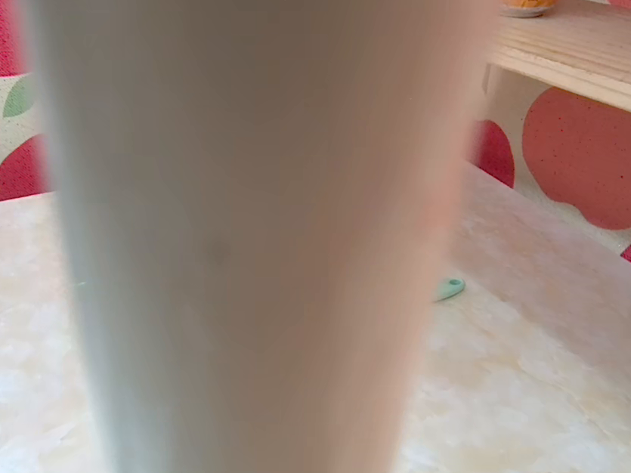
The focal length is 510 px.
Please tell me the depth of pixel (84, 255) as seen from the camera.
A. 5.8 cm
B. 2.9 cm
A.
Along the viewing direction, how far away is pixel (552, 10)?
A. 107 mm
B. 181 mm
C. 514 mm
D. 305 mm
C.
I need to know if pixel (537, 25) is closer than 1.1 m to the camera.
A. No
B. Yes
B.
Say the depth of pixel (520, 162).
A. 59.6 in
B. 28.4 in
B.
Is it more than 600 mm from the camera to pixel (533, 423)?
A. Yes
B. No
B.
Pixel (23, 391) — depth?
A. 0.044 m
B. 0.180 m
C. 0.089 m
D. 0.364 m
D.
